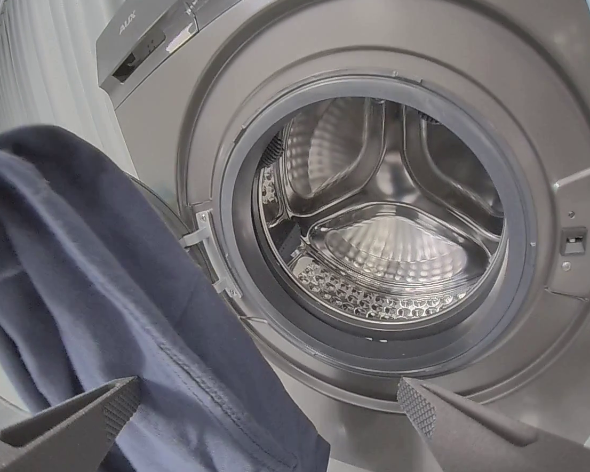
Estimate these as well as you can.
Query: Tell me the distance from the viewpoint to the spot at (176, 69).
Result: The depth is 26.2 cm.
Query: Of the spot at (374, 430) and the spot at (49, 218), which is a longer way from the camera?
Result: The spot at (374, 430) is further away.
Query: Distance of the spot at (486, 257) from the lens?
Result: Depth: 46.9 cm.
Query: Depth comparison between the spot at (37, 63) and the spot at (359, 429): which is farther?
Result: That would be the spot at (37, 63).
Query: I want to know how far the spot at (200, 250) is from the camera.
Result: 35.9 cm or so.
